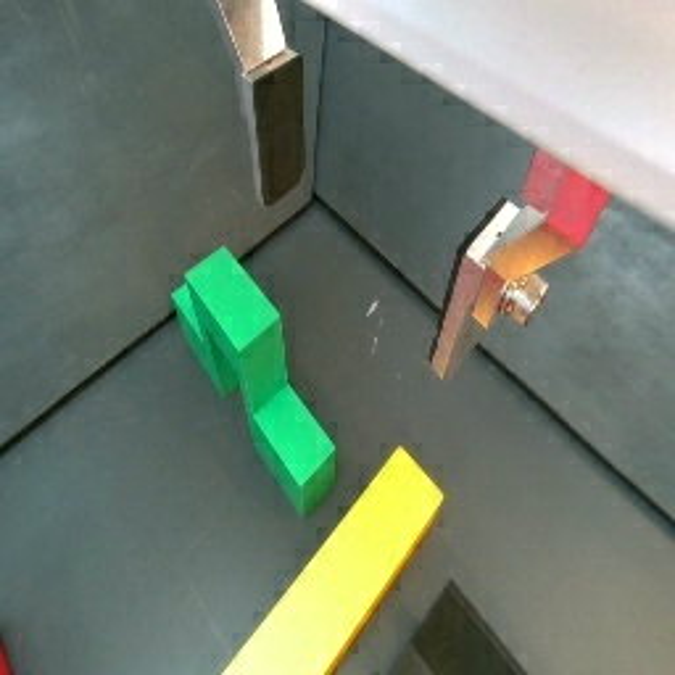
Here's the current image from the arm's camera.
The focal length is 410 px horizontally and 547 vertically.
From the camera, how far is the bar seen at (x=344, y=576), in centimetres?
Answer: 23.7
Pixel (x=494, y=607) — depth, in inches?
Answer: 10.4
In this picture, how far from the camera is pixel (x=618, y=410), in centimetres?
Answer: 29.8
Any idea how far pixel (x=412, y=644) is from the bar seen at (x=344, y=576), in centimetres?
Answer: 5.6
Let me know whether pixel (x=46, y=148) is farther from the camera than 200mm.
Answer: yep
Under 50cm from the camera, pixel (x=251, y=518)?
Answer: yep
